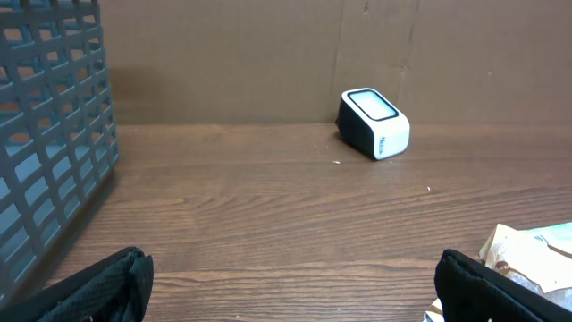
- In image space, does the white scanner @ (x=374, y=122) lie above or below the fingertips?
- above
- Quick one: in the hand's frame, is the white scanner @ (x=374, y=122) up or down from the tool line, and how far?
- down 0.079 metres
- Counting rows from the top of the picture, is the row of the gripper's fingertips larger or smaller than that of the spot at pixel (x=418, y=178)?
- larger
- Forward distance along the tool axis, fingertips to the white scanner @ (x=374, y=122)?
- 0.385 metres
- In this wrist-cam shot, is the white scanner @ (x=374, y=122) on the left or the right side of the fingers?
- right
